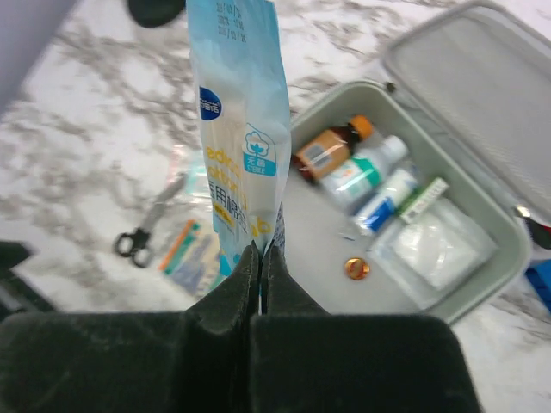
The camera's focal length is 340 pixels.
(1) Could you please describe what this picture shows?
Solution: A dark gripper holds a packet above a table, with an open container of small bottles and other supplies, a separate lid, and a pair of scissors nearby.
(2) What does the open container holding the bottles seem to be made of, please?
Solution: It seems to be made of plastic.
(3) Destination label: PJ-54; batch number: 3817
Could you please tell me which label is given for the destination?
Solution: The destination label is PJ-54.
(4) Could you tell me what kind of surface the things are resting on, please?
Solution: A white, marble-patterned surface
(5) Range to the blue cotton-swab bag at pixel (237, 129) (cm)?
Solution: 13.3 cm
